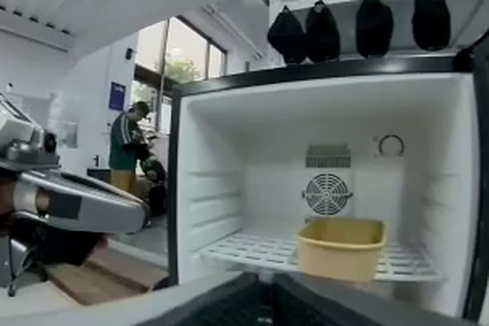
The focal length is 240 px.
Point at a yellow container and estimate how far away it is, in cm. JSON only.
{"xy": [342, 247], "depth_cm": 26.5}
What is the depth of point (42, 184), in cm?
14.2
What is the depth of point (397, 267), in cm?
29.7
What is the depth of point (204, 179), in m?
0.386
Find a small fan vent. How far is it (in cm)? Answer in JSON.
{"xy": [330, 192], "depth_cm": 45.9}
